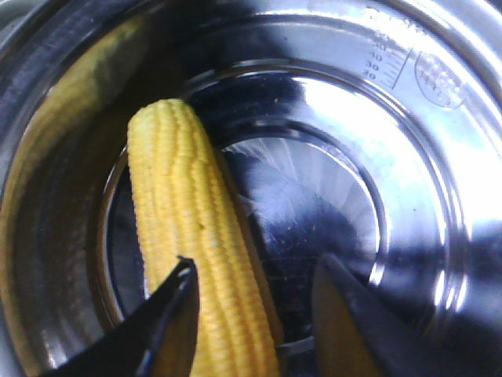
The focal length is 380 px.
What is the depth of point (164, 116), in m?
0.194
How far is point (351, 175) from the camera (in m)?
0.225
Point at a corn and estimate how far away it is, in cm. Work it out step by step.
Position in the image: (187, 217)
Opposite edges: (144, 265), (240, 229)
Span in pixels = sqrt((240 - 144)^2 + (265 - 229)^2) = 103 px
Physical span ≈ 4.7 cm
Depth = focal length * physical span / span in pixels = 380 * 4.7 / 103 = 17.3 cm
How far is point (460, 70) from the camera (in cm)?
15.5
